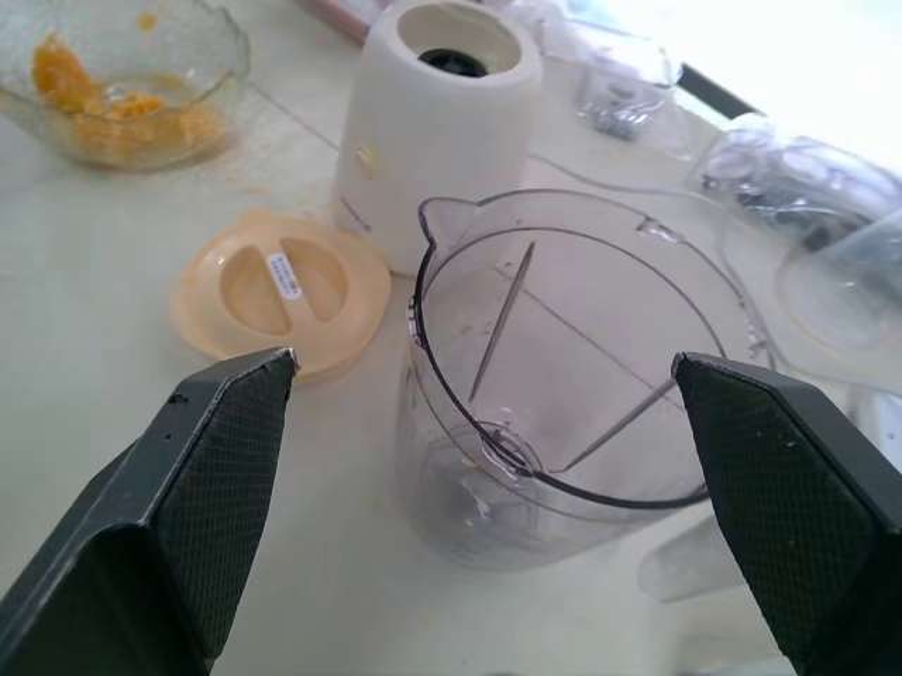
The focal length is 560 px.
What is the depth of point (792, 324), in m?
0.471
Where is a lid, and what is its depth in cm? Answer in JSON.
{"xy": [276, 280], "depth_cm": 34.7}
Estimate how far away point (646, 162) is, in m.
0.564
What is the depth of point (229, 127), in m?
0.422
